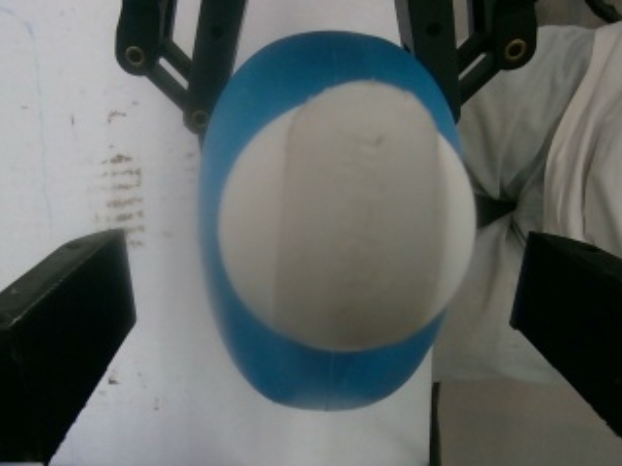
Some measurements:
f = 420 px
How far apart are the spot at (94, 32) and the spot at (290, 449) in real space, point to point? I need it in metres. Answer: 0.360m
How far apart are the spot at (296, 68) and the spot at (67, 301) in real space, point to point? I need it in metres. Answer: 0.065m
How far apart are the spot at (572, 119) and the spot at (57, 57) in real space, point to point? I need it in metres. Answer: 0.462m
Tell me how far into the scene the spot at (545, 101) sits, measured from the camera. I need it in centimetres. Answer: 43.0cm
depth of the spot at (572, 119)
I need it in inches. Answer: 16.8in
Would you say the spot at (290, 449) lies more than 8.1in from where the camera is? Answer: yes
